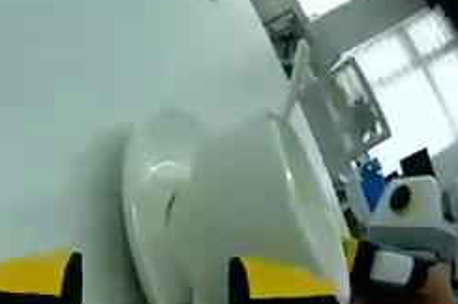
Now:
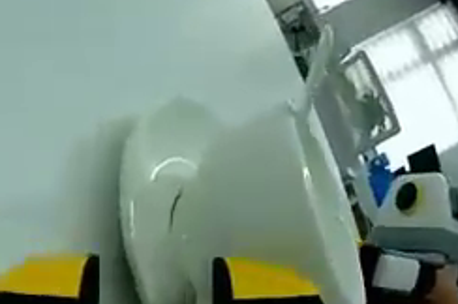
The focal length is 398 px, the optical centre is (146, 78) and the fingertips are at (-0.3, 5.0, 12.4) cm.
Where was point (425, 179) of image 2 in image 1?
[417, 182]
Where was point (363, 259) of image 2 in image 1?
[356, 255]
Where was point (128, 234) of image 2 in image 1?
[132, 236]
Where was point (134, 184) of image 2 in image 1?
[133, 189]
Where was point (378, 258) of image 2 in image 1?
[374, 254]
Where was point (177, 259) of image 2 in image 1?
[175, 259]
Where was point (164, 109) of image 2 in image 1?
[158, 118]
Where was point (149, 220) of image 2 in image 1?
[148, 222]
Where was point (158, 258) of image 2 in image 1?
[158, 258]
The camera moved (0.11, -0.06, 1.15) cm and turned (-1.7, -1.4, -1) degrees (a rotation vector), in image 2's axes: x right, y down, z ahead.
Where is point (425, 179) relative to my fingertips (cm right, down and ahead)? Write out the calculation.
In image 1: (417, 182)
Lens distortion: too large to triangulate
Estimated depth ≈ 24.2 cm
Right of the camera ≈ 21.3 cm
Down from the camera ≈ 7.7 cm
Offset = (right, down, depth) - fingertips = (21.3, 7.7, 24.2) - (-0.3, 5.0, 12.4) = (21.6, 2.7, 11.8) cm
Between the fingers? no
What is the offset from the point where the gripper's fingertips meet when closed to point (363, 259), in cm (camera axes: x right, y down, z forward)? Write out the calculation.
In image 1: (356, 255)
Lens distortion: too large to triangulate
Estimated depth ≈ 19.2 cm
Right of the camera ≈ 12.8 cm
Down from the camera ≈ 10.7 cm
Offset = (right, down, depth) - fingertips = (12.8, 10.7, 19.2) - (-0.3, 5.0, 12.4) = (13.1, 5.7, 6.8) cm
Between the fingers? no
